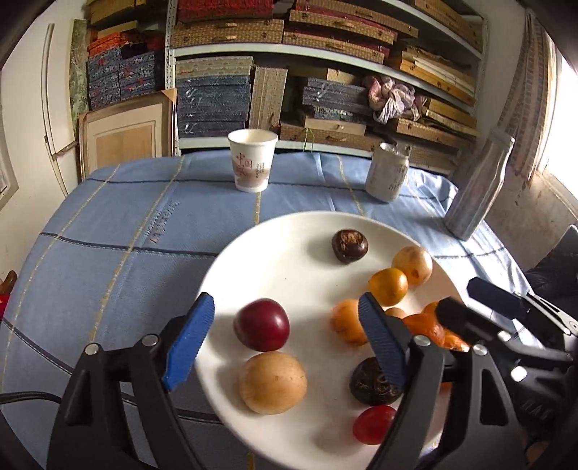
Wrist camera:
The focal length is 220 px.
Point (411, 256) — depth? No need to be exact. -> about 20 cm
What's the z-distance of point (266, 350) from the camera? No need to be exact. -> about 14 cm
In this picture, how far from the camera is point (322, 230)? No need to be exact. -> about 25 cm
Say whether point (205, 299) is located less than 25 cm from the camera that shot this. Return a boolean. -> true
Does the camera see point (168, 140) at a greater distance than point (207, 189)? Return a boolean. -> true
Point (205, 299) to point (168, 140), how far? No need to be exact. -> about 111 cm
